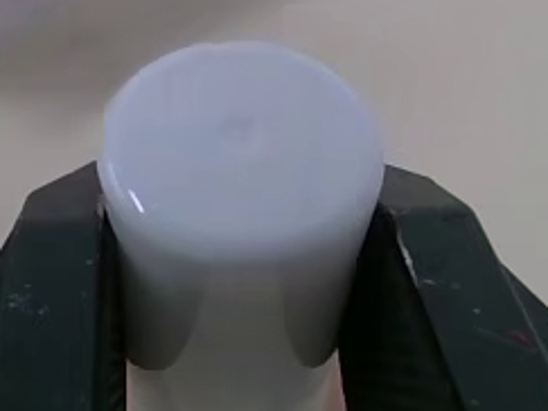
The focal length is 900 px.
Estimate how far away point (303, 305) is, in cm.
7.9
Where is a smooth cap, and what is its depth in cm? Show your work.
Location: (240, 179)
Edge pixels: (125, 276), (367, 234)
Size in the image = sqrt((367 - 125)**2 + (276 - 234)**2) = 246 px
Actual size ~ 2.2 cm
Distance from the camera = focal length * actual size / size in the image = 900 * 2.2 / 246 = 8.0 cm
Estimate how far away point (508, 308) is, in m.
0.067
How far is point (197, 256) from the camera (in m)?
0.074
